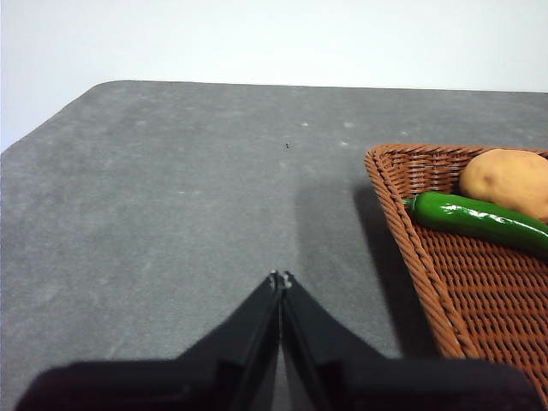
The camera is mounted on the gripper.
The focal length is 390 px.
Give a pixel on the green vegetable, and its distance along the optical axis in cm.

[479, 219], 31.9 cm

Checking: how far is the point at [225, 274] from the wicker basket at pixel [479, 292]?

18.8 cm.

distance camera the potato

31.8 cm.

